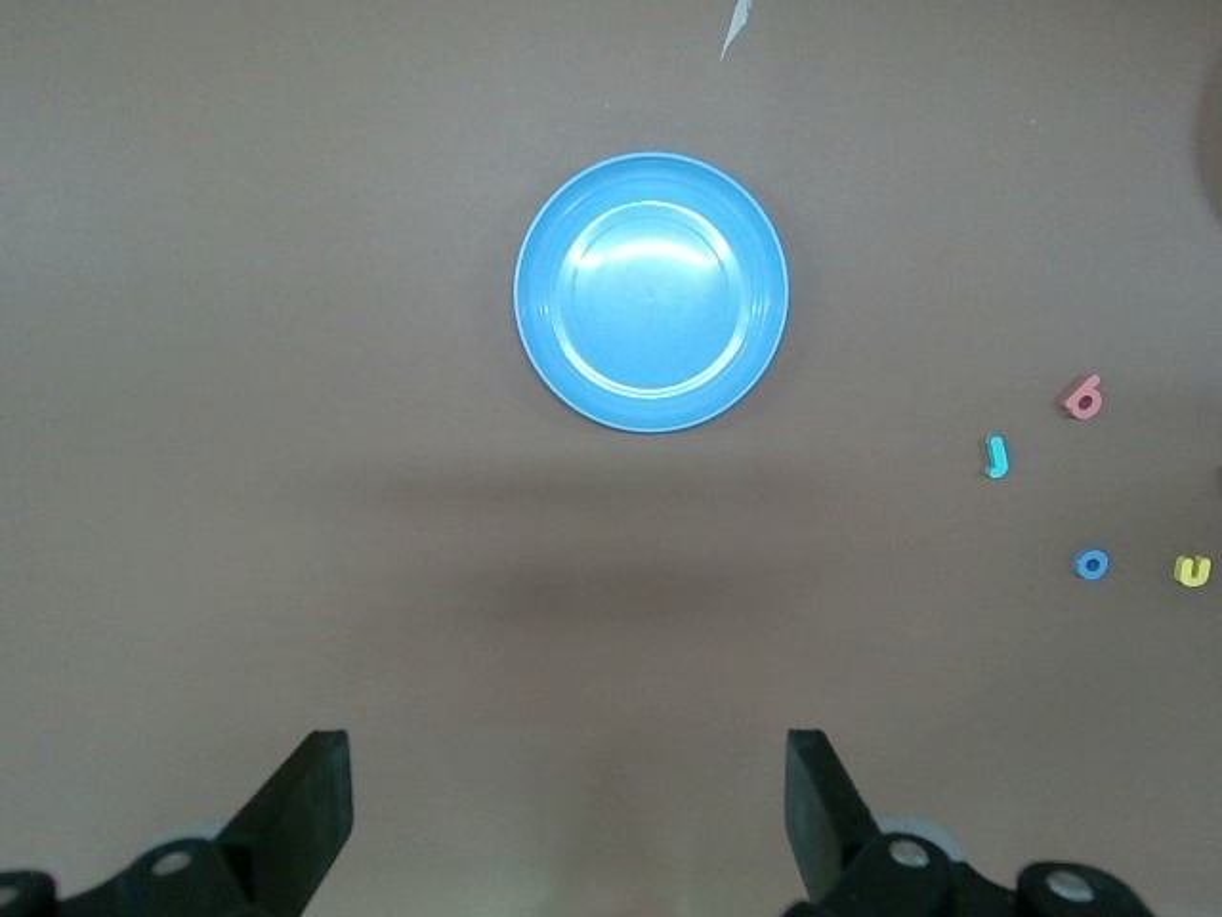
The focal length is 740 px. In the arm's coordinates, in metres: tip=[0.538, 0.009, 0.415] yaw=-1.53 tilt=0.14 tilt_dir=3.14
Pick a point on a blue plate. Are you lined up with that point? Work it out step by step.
Blue plate: at (652, 291)
Where the gripper would land: (605, 426)
Gap right in the picture ~ 0.037 m
Gap up in the picture ~ 0.098 m
Picture right, in the arm's axes = (cos(yaw), sin(yaw)) = (cos(-1.53), sin(-1.53)) = (0.041, -0.999)
Picture up, in the arm's axes = (-sin(yaw), cos(yaw)) = (0.999, 0.041)
Move = gap right * picture right + gap up * picture up = 0.037 * (0.041, -0.999) + 0.098 * (0.999, 0.041) = (0.099, -0.033) m
Target = tip + move = (0.538, 0.009) + (0.099, -0.033) = (0.637, -0.024) m
Distance to move = sqrt(0.099**2 + (-0.033)**2) = 0.104 m
Lined up (within 0.02 m)? 0.104 >= 0.02, so no
